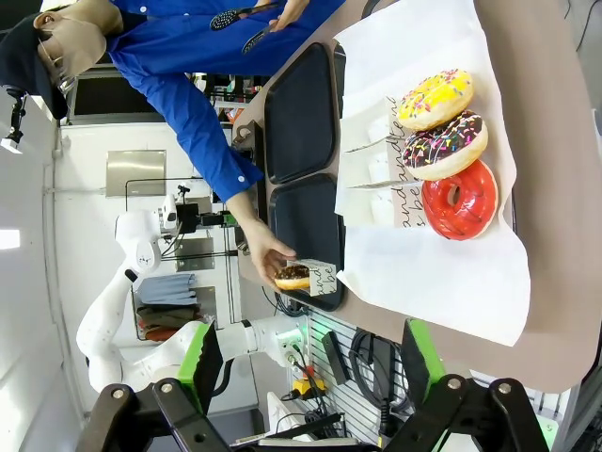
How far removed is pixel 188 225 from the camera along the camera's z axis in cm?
91.2

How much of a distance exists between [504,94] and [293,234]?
57.4cm

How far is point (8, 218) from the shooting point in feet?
8.988

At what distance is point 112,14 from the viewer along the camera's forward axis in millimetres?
543

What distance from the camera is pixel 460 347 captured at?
1.223ft

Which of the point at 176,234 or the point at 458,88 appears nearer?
the point at 458,88

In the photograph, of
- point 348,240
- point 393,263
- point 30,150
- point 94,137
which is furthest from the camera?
point 94,137

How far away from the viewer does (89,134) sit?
4.079 m

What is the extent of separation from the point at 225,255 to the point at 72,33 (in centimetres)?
446.0

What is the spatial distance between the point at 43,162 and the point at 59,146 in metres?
0.415

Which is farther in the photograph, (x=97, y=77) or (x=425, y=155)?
(x=97, y=77)

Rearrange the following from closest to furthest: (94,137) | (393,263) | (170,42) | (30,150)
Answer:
(393,263), (170,42), (30,150), (94,137)

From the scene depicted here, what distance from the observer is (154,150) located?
444.1 cm

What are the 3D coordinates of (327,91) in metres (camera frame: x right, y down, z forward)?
(0.049, -0.266, 0.606)

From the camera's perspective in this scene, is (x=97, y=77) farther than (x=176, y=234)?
Yes

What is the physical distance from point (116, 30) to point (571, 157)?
83.0 cm

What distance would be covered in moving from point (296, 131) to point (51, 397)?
448.7cm

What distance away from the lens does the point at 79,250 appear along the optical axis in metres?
4.009

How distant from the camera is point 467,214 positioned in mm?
313

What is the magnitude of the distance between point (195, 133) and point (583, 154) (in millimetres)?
727

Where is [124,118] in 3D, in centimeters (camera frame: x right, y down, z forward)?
(-256.8, -166.0, 429.0)

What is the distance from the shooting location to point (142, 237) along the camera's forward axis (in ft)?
2.784

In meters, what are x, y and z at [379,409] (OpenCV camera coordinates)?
(0.190, 0.430, 0.740)
